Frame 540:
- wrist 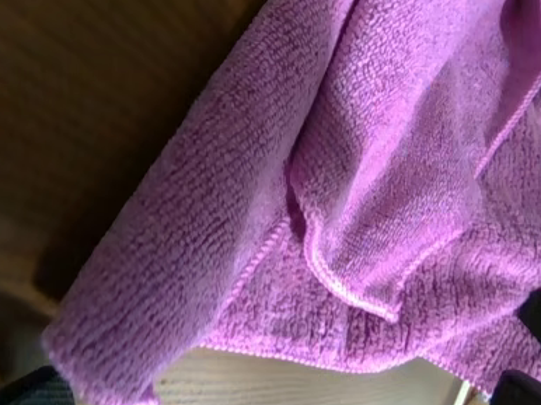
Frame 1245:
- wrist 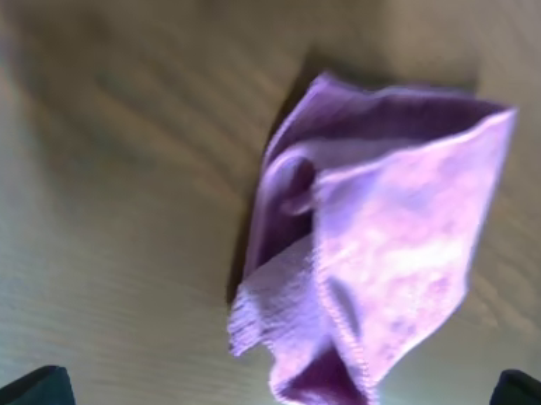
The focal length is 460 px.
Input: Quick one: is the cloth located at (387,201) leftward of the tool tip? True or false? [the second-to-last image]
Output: False.
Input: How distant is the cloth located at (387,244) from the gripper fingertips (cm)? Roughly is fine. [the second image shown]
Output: 12
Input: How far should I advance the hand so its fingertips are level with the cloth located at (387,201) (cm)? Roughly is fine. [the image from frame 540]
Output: 8
